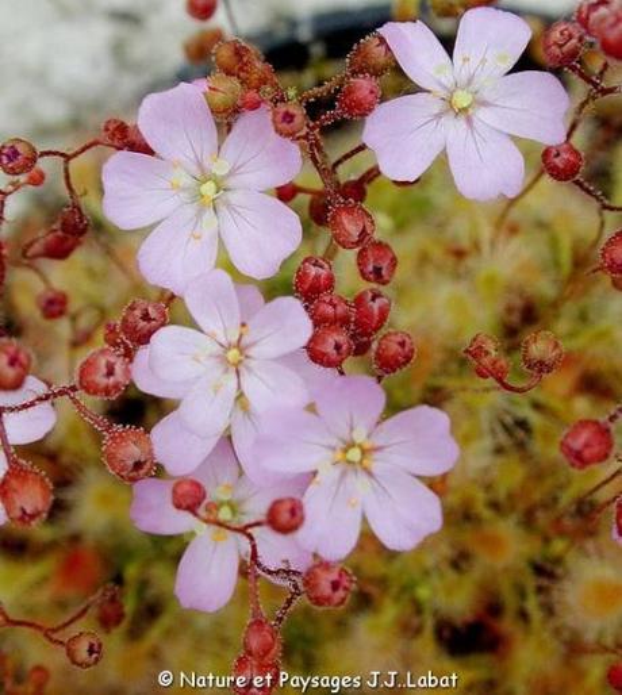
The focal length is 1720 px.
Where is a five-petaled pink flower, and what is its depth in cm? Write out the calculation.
Location: (203, 189)
Edge pixels: (138, 125), (287, 254)
Size in the image = √((287 − 138)² + (254 − 125)²) = 197 px
True size ≈ 1.5 cm
Distance = focal length × true size ÷ size in the image = 1720 × 1.5 ÷ 197 = 13.1 cm
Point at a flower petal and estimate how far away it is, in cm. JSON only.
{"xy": [331, 514], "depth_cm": 12.3}
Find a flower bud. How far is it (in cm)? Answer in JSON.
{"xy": [129, 453], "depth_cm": 11.8}
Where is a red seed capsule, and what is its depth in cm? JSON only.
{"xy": [104, 373], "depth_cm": 11.7}
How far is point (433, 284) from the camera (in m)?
0.171
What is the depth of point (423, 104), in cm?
13.0
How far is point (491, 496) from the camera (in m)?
0.169
